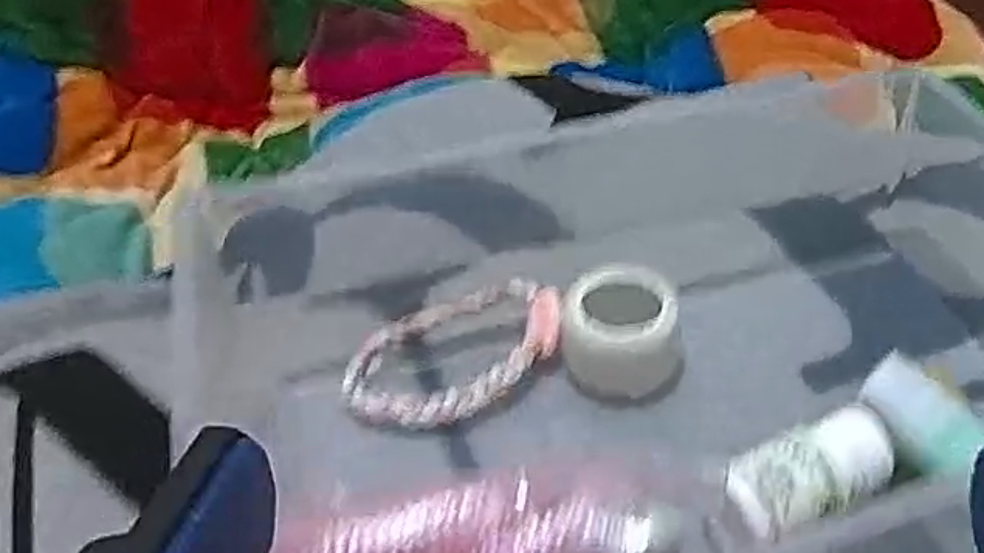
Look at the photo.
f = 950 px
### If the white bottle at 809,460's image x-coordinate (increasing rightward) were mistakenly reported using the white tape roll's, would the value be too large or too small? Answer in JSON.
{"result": "too small"}

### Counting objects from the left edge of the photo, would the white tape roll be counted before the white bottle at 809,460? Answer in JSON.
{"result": "yes"}

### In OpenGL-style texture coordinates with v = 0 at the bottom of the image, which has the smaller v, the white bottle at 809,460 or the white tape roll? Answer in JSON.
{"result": "the white bottle"}

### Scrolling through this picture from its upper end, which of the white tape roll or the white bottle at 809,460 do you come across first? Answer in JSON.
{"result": "the white tape roll"}

